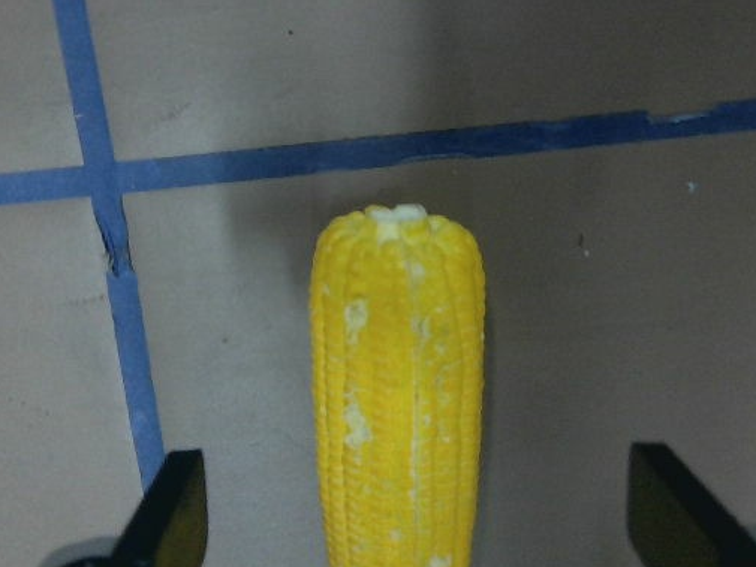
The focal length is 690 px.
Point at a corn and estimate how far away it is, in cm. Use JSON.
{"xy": [398, 302], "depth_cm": 18.3}
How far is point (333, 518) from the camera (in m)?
0.209
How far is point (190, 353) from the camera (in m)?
0.233
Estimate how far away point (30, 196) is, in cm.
22.0
